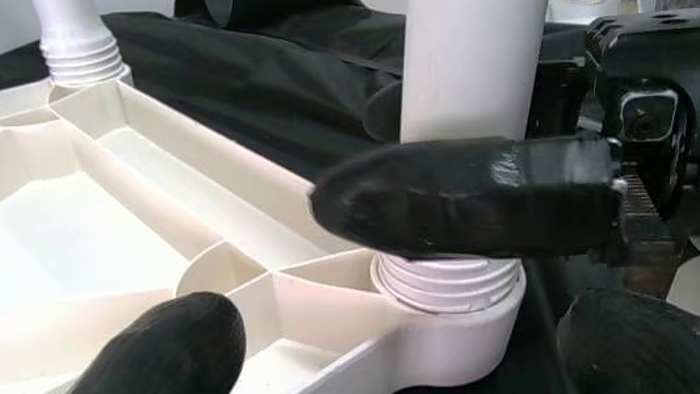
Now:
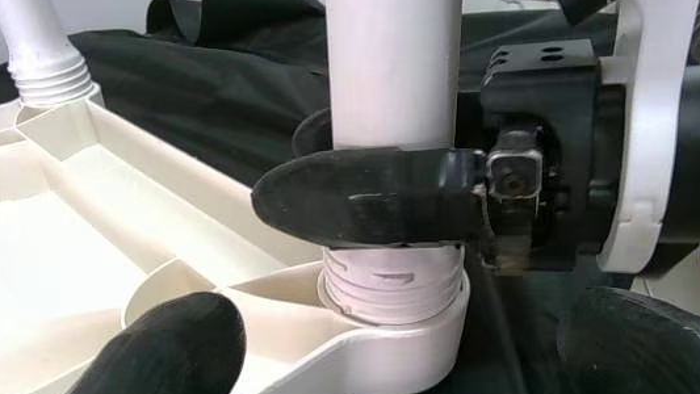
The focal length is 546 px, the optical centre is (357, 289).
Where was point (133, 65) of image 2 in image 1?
[162, 47]
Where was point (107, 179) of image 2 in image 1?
[139, 160]
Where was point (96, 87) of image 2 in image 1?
[126, 68]
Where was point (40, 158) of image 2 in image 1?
[72, 137]
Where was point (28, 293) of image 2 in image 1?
[62, 273]
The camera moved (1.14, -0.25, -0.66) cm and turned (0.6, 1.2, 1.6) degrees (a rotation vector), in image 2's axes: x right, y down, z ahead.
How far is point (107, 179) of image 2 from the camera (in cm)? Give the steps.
Match in image 1: (139, 160)
Lens distortion: small
With the camera's turn undone = (139, 160) rotated by (-0.6, -1.2, -1.6) degrees = (123, 171)
Shift in x = 123 - 107 = 16 px
Pixels from centre = 123 - 357 = -234 px
Depth = (focal length × move right - pixels from centre × move ahead) / shift = (546 × 1.14 - (-234) × (-0.66)) / 16 = (622.44 - 154.44) / 16 = 468 / 16 = 29.2 cm
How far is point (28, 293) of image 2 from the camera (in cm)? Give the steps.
Match in image 1: (62, 273)
Lens distortion: small
With the camera's turn undone = (62, 273) rotated by (-0.6, -1.2, -1.6) degrees = (47, 287)
Shift in x = 47 - 28 = 19 px
Pixels from centre = 47 - 357 = -310 px
Depth = (focal length × move right - pixels from centre × move ahead) / shift = (546 × 1.14 - (-310) × (-0.66)) / 19 = (622.44 - 204.6) / 19 = 417.84 / 19 = 22.0 cm
